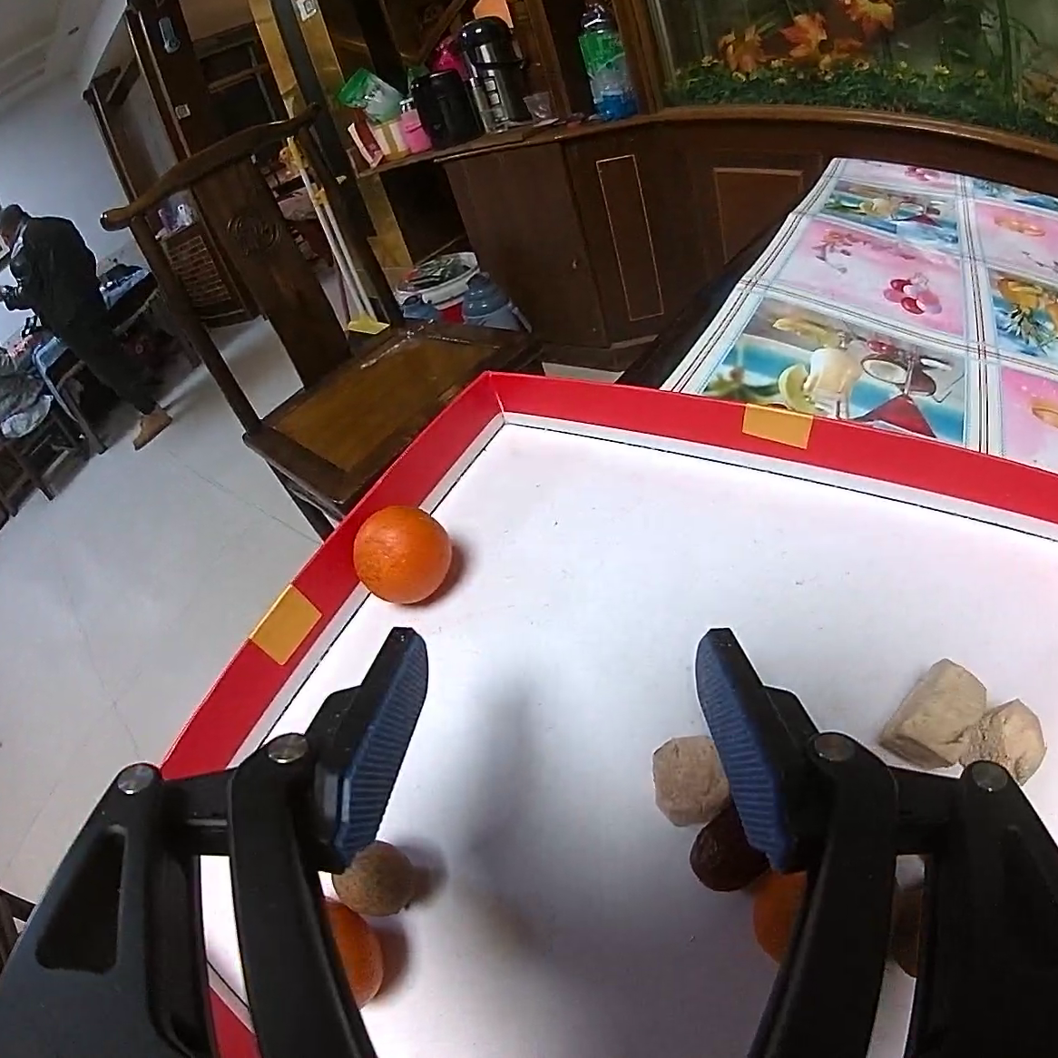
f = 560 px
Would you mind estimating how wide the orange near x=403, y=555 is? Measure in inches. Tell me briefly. Side to side, the width of the orange near x=403, y=555 is about 1.4 inches.
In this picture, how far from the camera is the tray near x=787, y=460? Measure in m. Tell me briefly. The camera sees the tray near x=787, y=460 at a depth of 0.194 metres.
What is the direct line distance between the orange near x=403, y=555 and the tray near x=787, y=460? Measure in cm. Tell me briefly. Measured point to point, the orange near x=403, y=555 and the tray near x=787, y=460 are 13.9 centimetres apart.
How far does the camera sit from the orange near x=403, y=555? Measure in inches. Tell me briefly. From the lens, the orange near x=403, y=555 is about 7.0 inches away.
